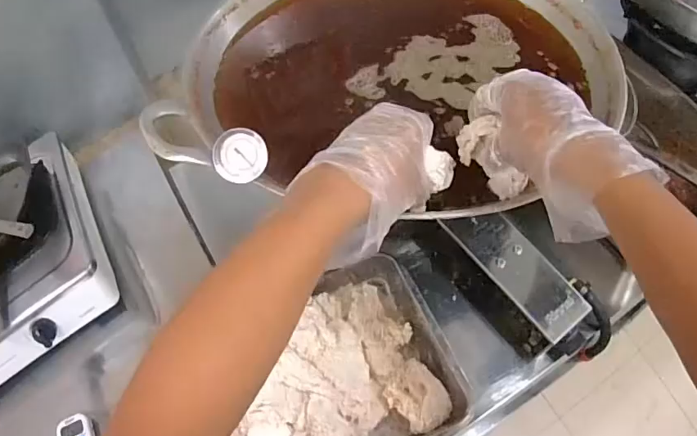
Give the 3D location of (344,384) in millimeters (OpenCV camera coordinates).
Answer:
(-6, 207, 603)

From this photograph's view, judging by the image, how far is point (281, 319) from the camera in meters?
0.294

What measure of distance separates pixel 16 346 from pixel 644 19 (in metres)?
1.388

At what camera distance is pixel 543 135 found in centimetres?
36.5

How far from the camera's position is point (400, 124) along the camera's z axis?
1.352 feet

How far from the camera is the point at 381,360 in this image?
2.061 feet

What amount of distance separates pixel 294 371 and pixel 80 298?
0.356 metres

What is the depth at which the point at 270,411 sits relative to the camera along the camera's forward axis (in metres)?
0.591

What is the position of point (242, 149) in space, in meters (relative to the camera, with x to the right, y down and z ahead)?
(-0.100, -0.066, 0.466)

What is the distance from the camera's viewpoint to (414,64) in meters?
0.615

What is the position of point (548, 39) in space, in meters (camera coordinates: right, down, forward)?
(0.279, -0.265, 0.647)

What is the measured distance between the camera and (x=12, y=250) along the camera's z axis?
0.704 m

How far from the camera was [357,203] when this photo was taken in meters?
0.345

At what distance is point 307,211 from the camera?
323 mm
